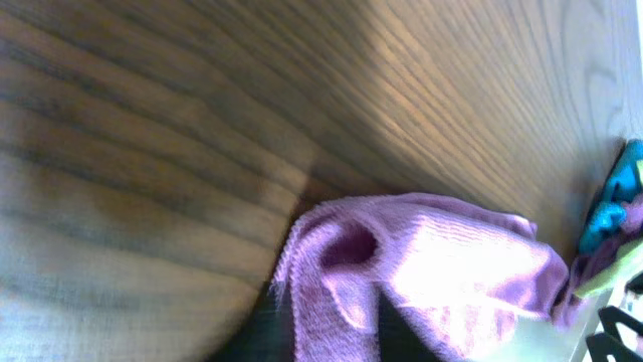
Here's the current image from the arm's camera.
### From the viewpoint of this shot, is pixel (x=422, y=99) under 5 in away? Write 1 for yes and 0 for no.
0

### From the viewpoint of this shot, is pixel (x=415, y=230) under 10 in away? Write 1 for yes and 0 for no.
1

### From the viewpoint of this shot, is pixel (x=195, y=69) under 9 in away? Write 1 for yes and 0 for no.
1

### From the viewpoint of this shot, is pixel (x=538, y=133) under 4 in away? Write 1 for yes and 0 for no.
0

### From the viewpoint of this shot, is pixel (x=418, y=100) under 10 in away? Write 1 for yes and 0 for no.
1

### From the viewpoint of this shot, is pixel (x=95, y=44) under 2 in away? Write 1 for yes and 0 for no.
0

